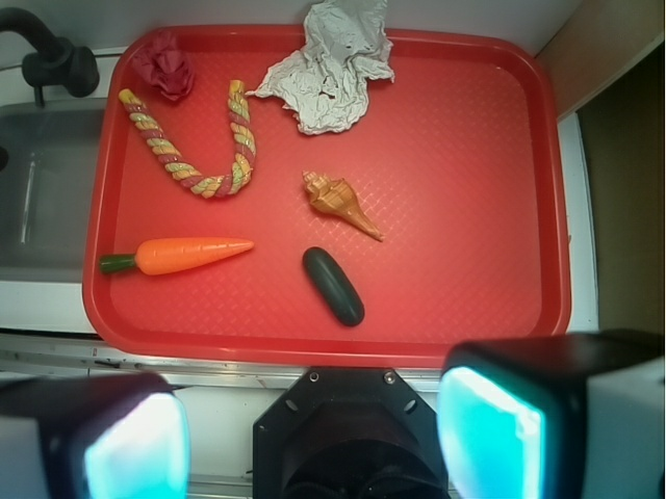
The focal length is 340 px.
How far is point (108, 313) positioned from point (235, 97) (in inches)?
8.63

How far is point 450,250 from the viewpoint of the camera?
0.298 m

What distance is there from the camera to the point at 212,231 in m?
0.299

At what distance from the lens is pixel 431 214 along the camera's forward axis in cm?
30.1

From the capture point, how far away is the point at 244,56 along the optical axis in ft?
1.042

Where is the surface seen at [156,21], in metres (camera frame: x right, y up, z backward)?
(-0.149, 0.217, -0.301)

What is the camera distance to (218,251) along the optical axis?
11.19 inches

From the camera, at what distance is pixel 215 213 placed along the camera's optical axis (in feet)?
0.987

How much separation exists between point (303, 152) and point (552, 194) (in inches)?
8.77

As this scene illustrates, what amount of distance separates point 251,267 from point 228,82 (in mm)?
175

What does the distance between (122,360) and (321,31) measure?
33.5 centimetres

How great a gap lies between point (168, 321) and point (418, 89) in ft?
1.008

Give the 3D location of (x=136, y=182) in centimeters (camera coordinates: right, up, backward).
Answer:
(-16.3, 6.6, -30.6)

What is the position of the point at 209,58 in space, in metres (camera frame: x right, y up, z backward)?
(-0.102, 0.187, -0.318)

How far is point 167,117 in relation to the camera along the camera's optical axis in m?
0.312

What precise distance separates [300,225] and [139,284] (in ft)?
0.489

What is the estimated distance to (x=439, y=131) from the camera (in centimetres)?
30.9

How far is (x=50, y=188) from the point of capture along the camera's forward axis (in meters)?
0.310
